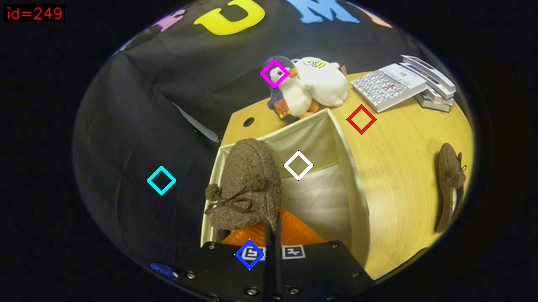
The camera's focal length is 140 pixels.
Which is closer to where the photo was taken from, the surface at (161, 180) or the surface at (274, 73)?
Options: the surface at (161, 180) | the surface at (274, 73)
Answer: the surface at (274, 73)
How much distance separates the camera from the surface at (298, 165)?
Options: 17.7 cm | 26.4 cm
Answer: 26.4 cm
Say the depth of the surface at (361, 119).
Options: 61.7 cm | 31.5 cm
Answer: 31.5 cm
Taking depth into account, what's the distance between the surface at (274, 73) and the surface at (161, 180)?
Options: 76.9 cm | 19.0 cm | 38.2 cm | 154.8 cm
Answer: 76.9 cm
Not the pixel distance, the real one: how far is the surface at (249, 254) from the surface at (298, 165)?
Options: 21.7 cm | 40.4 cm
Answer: 21.7 cm
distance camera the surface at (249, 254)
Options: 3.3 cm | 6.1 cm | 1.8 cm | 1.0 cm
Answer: 6.1 cm
